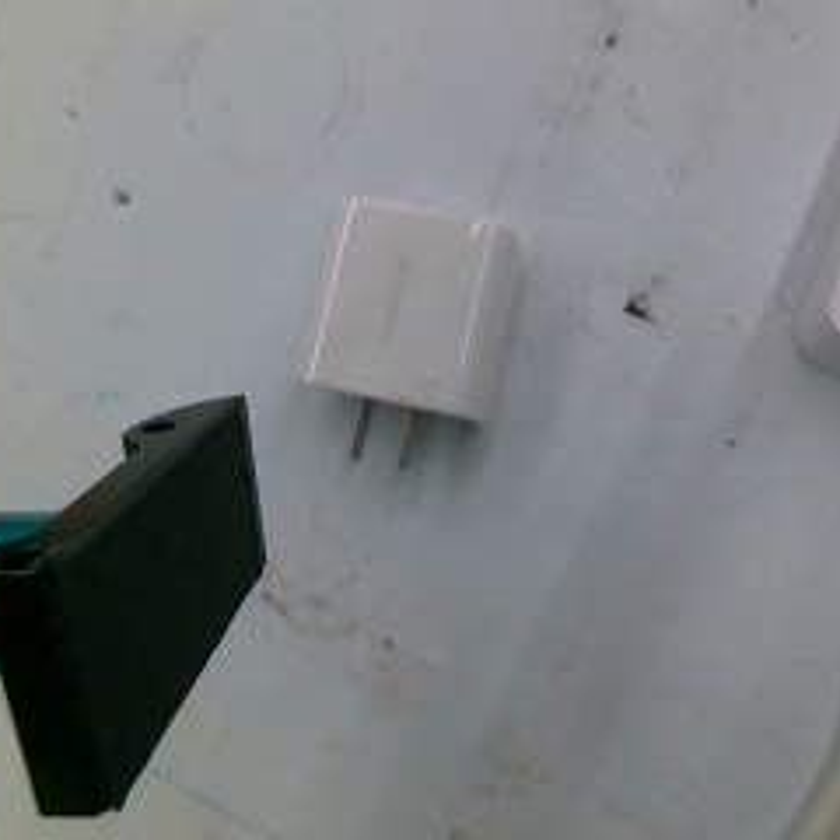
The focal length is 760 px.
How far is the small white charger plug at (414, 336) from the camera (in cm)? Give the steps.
Real size ≈ 4.7 cm
Edge pixels: (315, 315), (503, 356)
Size in pixels = sqrt((503 - 315)^2 + (356 - 315)^2) = 192 px
Distance = focal length * real size / size in pixels = 760 * 4.7 / 192 = 18.6 cm
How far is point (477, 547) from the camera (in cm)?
20.3
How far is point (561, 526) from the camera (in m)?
0.201
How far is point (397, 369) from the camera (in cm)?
18.2
